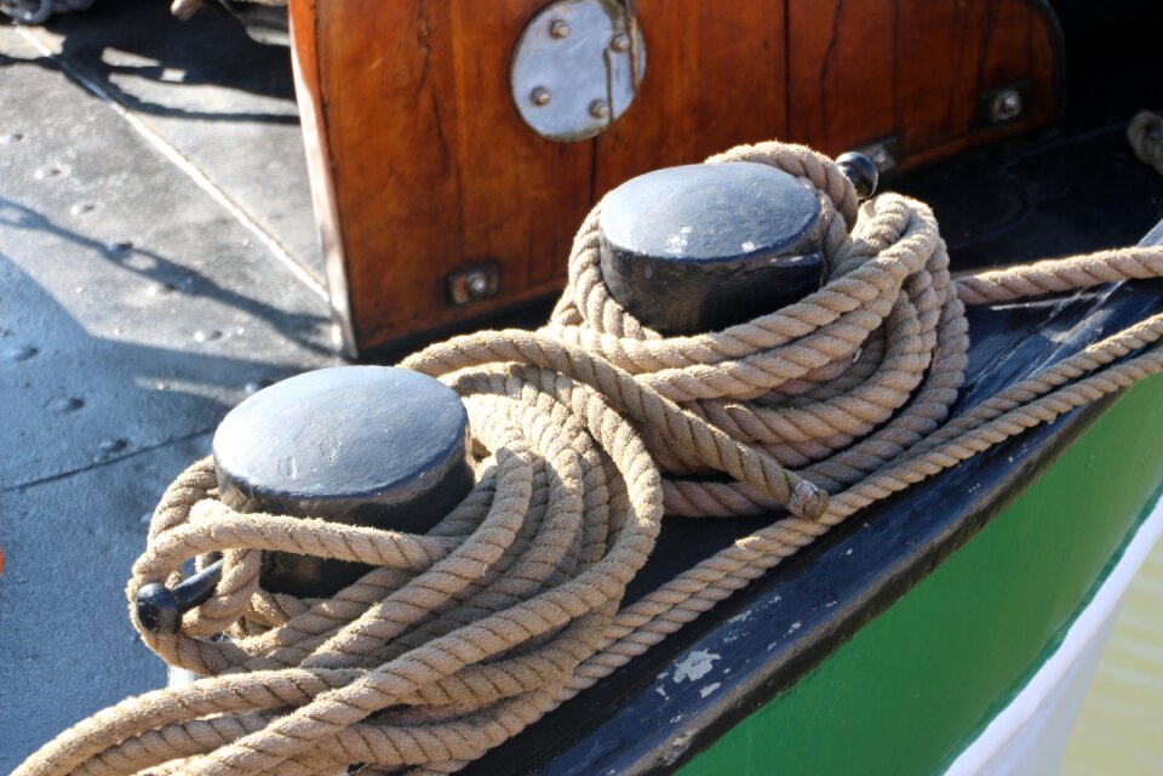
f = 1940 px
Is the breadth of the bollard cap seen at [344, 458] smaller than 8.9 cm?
no

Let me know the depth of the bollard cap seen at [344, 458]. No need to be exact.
132 cm

